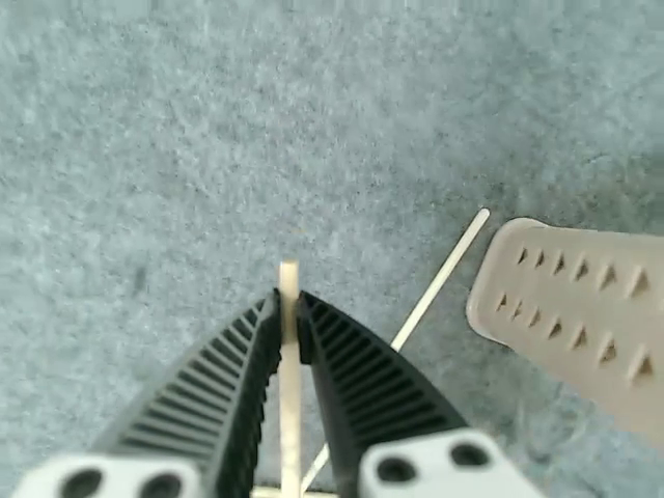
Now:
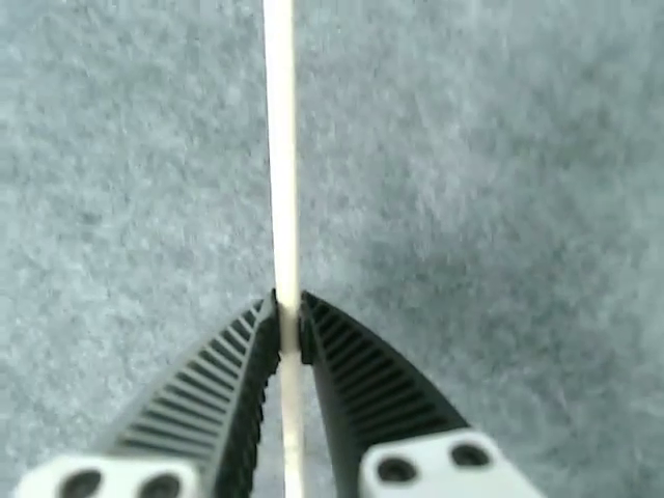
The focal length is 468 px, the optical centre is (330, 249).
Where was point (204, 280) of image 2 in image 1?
[36, 261]
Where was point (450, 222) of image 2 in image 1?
[215, 194]
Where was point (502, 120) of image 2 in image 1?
[240, 116]
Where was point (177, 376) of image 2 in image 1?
on the gripper
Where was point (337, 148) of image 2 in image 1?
[121, 150]
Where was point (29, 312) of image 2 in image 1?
out of view
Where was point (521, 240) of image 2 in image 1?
[268, 200]
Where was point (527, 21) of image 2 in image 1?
[247, 40]
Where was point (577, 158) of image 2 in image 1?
[298, 137]
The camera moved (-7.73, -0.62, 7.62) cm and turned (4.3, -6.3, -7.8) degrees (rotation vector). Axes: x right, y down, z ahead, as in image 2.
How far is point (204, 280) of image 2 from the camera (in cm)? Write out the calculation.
Match in image 1: (36, 261)
Lens distortion: small
With the camera's turn undone = (36, 261) rotated by (-4.3, 6.3, 7.8) degrees = (102, 260)
Parallax in x = 102 - 204 = -102 px
Pixels from centre = 102 - 330 = -228 px
Depth = (focal length * move right - pixels from centre * move ahead) / parallax = (468 * (-7.73) - (-228) * 7.62) / (-102) = (-3617.64 - (-1737.36)) / (-102) = -1880.28 / (-102) = 18.4 cm
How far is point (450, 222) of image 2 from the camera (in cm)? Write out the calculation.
Match in image 1: (215, 194)
Lens distortion: small
With the camera's turn undone = (215, 194) rotated by (-4.3, 6.3, 7.8) degrees = (275, 219)
Parallax in x = 275 - 450 = -175 px
Pixels from centre = 275 - 330 = -55 px
Depth = (focal length * move right - pixels from centre * move ahead) / parallax = (468 * (-7.73) - (-55) * 7.62) / (-175) = (-3617.64 - (-419.1)) / (-175) = -3198.54 / (-175) = 18.3 cm
